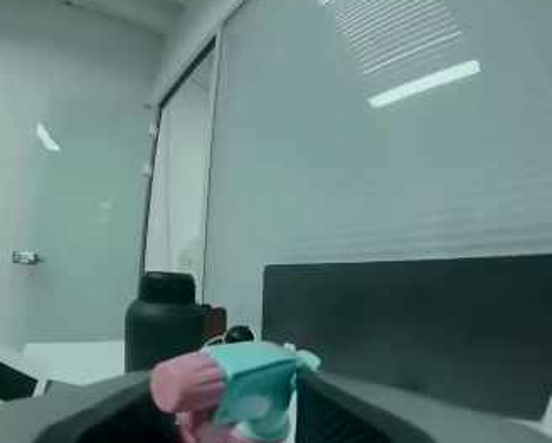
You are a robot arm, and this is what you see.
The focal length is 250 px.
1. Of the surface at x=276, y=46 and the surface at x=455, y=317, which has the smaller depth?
surface at x=455, y=317
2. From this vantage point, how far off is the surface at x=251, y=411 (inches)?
3.4
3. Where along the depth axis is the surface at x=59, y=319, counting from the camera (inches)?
49.2
